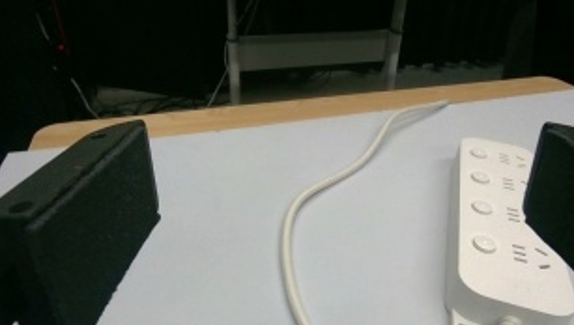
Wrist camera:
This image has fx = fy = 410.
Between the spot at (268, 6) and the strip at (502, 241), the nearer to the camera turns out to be the strip at (502, 241).
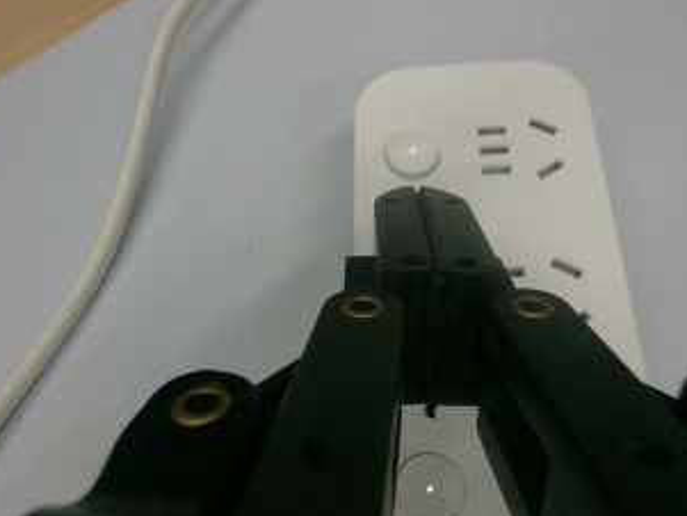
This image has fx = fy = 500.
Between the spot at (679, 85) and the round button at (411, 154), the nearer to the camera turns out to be the round button at (411, 154).
